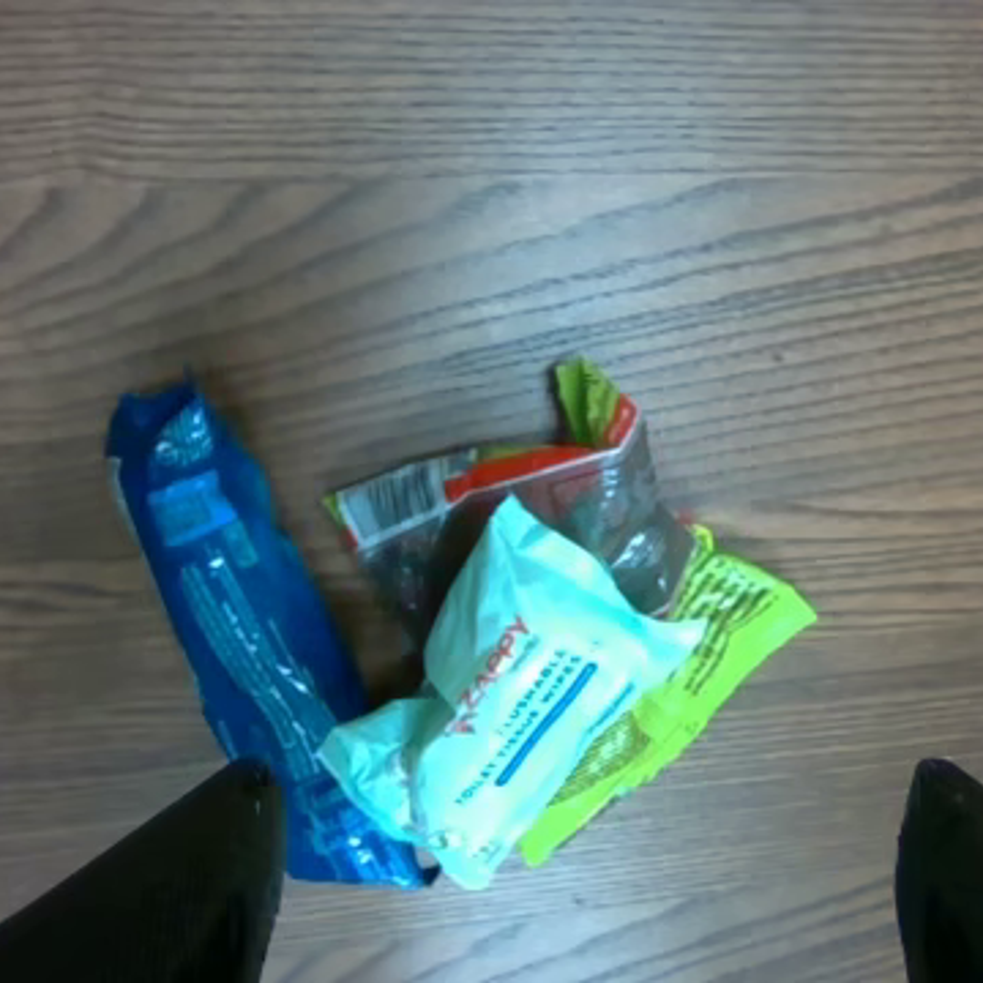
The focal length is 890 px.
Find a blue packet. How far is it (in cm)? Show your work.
Position in the image: (282, 686)
Endpoints: (142, 397), (368, 882)
Apparent size = √((368 - 142)² + (882 - 397)²) = 535 px
True size ≈ 17.4 cm
Distance from the camera = focal length · true size / apparent size = 890 · 17.4 / 535 = 28.9 cm
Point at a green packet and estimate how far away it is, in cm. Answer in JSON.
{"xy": [754, 613], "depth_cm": 32.9}
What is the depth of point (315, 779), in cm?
29.4
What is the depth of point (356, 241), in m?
0.30
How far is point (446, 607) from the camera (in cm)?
26.9
